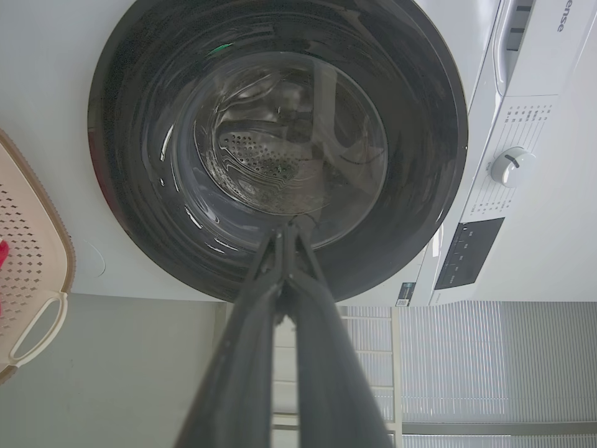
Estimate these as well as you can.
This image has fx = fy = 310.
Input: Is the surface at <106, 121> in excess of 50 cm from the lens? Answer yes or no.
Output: no
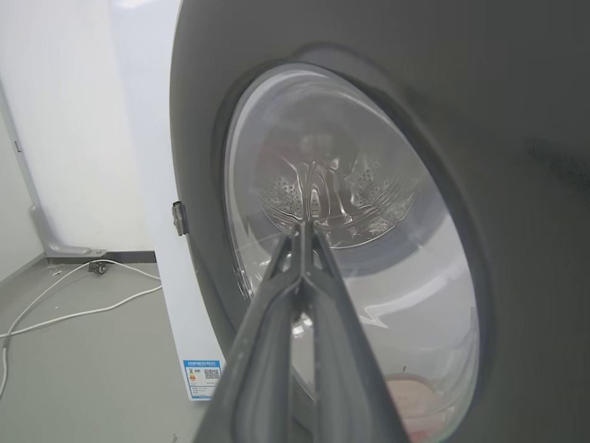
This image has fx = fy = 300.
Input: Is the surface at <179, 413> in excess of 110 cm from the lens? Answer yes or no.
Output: no
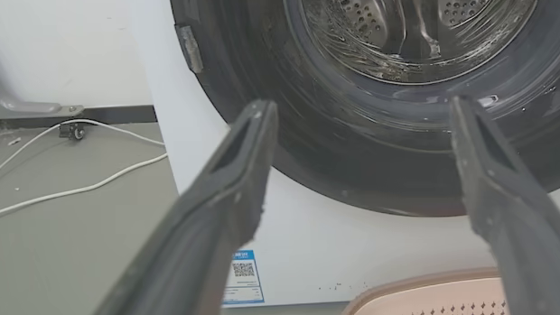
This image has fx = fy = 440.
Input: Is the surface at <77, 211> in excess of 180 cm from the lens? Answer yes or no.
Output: no
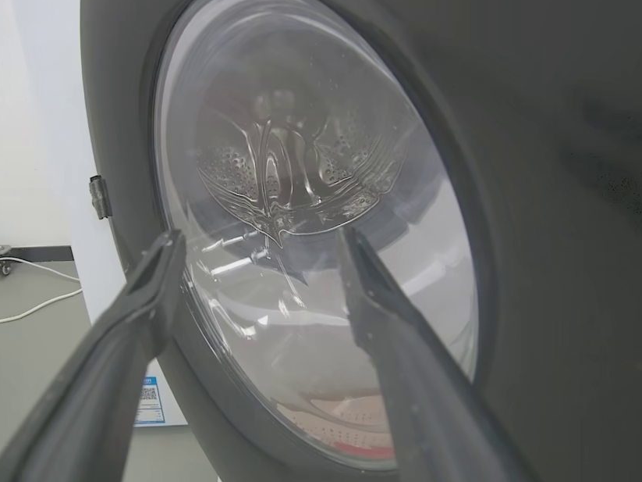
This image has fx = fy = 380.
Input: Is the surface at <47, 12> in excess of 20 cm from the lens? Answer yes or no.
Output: yes
